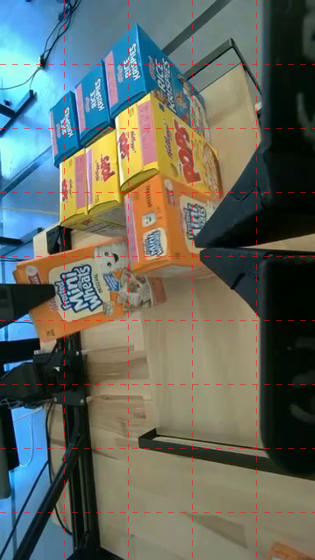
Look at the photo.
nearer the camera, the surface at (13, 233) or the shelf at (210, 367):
shelf at (210, 367)
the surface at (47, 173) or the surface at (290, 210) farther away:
surface at (47, 173)
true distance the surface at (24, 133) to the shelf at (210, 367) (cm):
361.8
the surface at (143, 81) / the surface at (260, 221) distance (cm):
23.1
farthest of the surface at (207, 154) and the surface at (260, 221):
surface at (207, 154)
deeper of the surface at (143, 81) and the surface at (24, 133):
surface at (24, 133)
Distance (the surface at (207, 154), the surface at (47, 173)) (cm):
283.0
